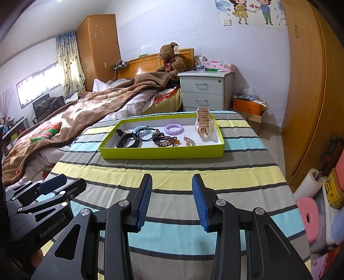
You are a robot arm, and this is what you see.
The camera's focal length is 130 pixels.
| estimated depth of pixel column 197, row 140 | 31.2 centimeters. |
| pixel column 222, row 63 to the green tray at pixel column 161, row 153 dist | 120.3 centimeters. |
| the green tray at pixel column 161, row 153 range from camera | 26.2 centimeters. |
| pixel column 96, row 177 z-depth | 24.7 centimeters. |
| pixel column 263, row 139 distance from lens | 106.8 centimeters. |
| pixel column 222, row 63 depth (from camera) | 101.7 centimeters. |
